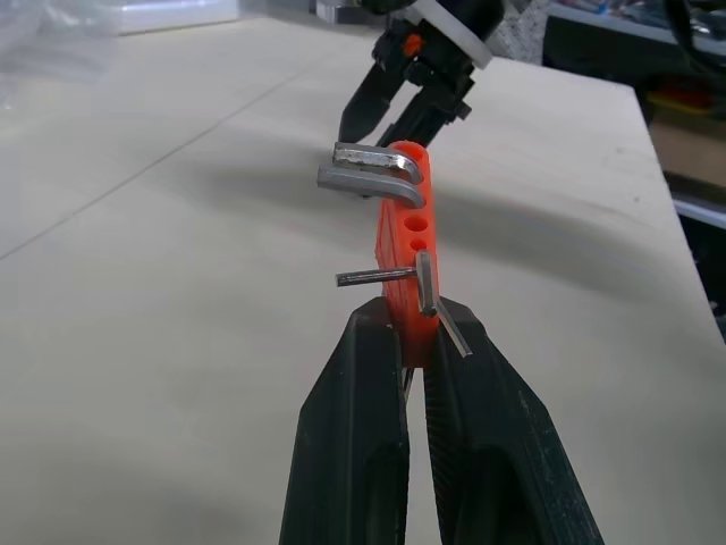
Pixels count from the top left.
Of the hex key holder @ (410, 244) and point (270, 117), which lies nearer to the camera?
the hex key holder @ (410, 244)
In this image, which is closer: point (646, 301) or point (402, 179)?
point (402, 179)
How far back from the lens is point (162, 149)?
13.0 inches
i need the depth for point (135, 203)
10.9 inches
